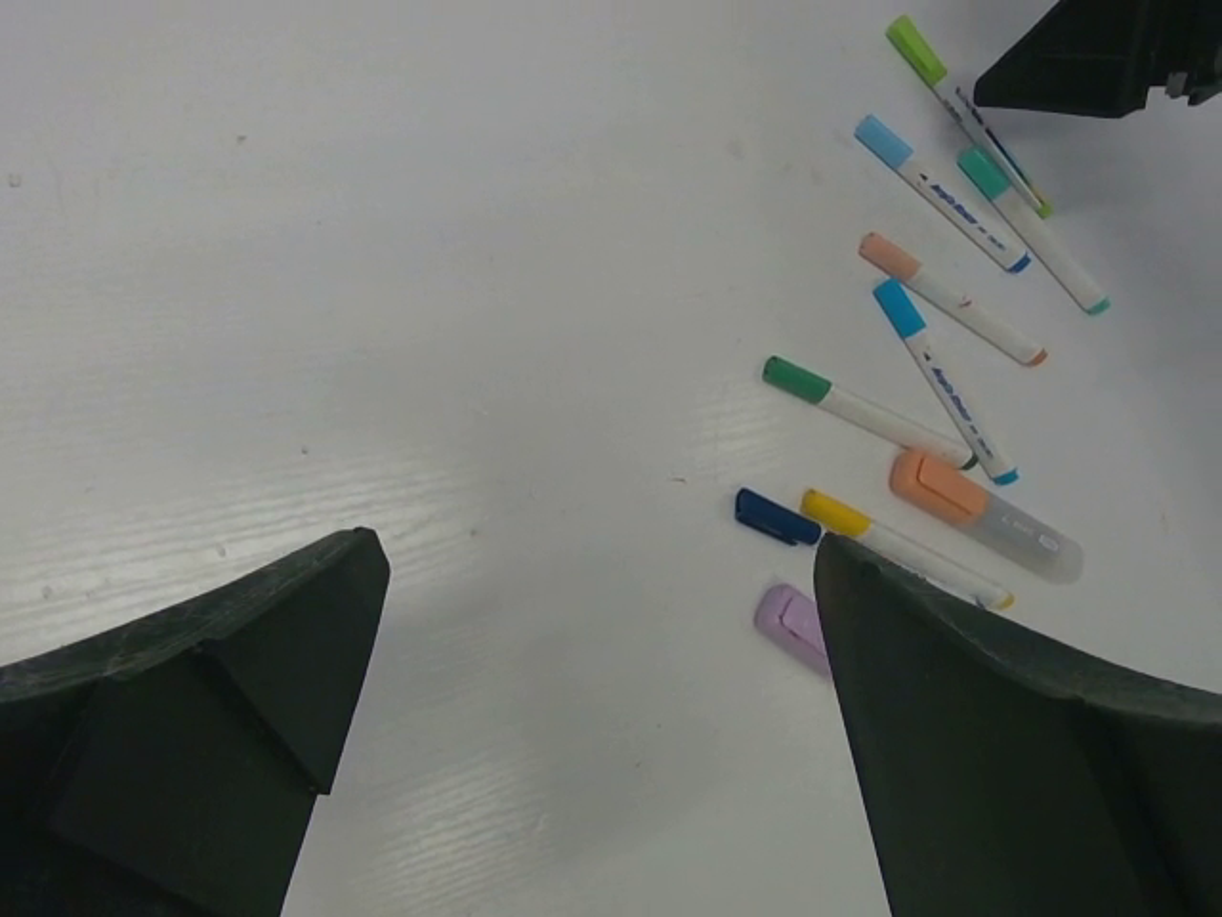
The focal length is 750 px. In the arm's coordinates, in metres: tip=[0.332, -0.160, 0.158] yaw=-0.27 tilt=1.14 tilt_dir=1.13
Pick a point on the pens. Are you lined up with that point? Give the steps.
Pens: pixel (772, 516)
Spot straight below the gripper: (477, 584)
Offset right in the picture: about 0.126 m
Offset up in the picture: about 0.034 m
Picture right, in the arm's axes = (cos(yaw), sin(yaw)) = (cos(-0.27), sin(-0.27)) = (0.964, -0.267)
Picture up, in the arm's axes = (-sin(yaw), cos(yaw)) = (0.267, 0.964)
Move = offset right * picture right + offset up * picture up = 0.126 * (0.964, -0.267) + 0.034 * (0.267, 0.964) = (0.131, -0.001) m
Target = tip + move = (0.332, -0.160) + (0.131, -0.001) = (0.463, -0.161) m
Length of the move = sqrt(0.131^2 + (-0.001)^2) = 0.131 m
Lined up (within 0.02 m)? 0.131 >= 0.02, so no
